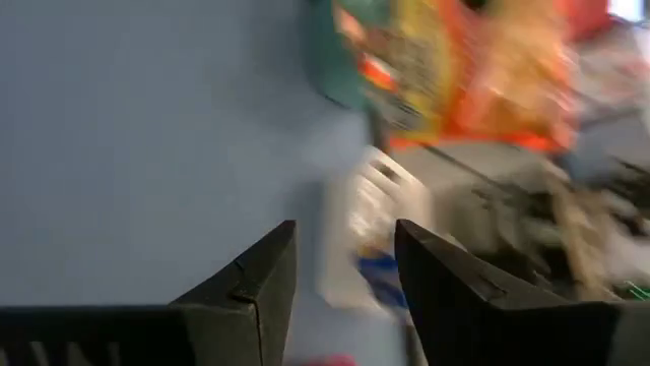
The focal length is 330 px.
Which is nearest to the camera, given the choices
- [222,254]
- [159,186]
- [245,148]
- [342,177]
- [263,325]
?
[263,325]

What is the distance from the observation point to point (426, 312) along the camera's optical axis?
0.084 metres

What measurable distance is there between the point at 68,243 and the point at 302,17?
1.463 feet

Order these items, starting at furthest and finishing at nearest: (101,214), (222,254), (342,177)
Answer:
1. (342,177)
2. (222,254)
3. (101,214)

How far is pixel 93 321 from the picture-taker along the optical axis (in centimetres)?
3.4

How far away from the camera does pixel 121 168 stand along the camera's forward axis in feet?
0.893

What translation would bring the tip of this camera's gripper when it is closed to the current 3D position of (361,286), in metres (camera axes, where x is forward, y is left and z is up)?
(0.238, -0.030, -0.090)

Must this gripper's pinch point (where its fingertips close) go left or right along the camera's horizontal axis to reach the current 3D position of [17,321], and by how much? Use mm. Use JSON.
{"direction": "left", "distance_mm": 42}

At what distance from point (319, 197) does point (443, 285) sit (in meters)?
0.373

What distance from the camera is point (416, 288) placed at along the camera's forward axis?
89 millimetres

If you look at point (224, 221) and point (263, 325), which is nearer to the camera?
point (263, 325)

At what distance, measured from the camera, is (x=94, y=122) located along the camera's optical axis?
0.266 metres

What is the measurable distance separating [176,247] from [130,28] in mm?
209

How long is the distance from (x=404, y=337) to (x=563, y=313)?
52.4 centimetres

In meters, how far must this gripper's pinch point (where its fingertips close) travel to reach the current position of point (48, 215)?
0.235

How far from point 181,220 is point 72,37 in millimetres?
175

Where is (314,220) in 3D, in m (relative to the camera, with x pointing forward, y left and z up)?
(0.428, 0.010, -0.048)

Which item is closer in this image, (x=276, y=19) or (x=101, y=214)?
(x=101, y=214)

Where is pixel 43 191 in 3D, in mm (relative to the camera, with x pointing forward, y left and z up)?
(231, 196, -7)

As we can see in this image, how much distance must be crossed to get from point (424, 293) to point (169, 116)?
30.2 cm

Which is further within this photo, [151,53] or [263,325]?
[151,53]

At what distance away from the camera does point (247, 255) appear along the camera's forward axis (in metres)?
0.079

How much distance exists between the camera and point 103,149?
0.266m

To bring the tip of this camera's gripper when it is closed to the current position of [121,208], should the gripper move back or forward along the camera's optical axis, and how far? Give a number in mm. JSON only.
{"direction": "forward", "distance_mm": 155}

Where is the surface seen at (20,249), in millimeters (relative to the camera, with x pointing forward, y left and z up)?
(215, 197, -44)

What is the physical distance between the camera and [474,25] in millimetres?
197

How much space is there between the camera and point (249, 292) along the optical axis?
6.2cm
